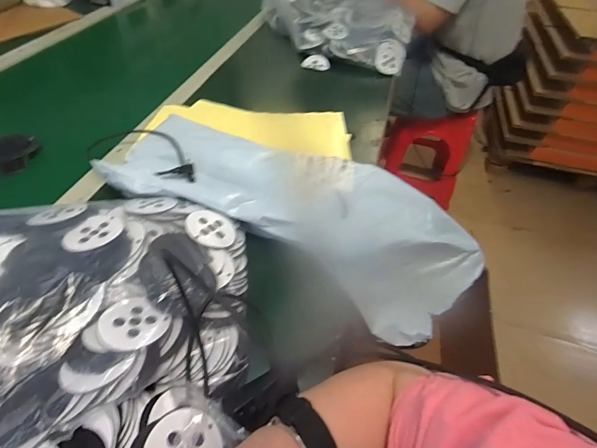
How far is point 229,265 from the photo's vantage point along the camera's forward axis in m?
0.40

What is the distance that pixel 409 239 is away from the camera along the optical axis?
1.629ft

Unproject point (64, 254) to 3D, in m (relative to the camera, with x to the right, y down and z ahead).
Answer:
(-0.235, 0.030, 0.345)

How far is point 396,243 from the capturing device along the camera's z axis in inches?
19.35

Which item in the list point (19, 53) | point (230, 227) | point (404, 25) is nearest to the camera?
point (230, 227)

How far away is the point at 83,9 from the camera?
103.9 cm

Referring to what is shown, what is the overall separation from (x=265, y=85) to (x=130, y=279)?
2.909 ft

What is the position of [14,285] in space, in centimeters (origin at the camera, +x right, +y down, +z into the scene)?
(-25.9, 5.6, 31.3)

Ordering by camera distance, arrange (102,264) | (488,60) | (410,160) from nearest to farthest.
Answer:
(102,264) < (488,60) < (410,160)

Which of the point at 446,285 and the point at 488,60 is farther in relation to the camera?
the point at 488,60

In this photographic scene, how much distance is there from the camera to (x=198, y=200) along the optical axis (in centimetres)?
45.5

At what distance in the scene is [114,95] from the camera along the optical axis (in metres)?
1.06

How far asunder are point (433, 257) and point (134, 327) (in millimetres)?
383

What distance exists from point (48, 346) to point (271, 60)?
95.4cm

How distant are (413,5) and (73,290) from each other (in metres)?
1.17

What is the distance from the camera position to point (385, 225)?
0.49 m

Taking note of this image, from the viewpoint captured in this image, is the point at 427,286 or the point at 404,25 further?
the point at 404,25

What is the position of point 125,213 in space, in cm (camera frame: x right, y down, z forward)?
(-20.8, -1.3, 41.6)

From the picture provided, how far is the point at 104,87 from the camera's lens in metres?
1.02

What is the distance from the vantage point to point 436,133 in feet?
4.70

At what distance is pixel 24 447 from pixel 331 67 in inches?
33.72

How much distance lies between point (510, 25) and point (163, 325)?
1279mm

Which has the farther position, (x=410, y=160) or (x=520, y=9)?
(x=410, y=160)
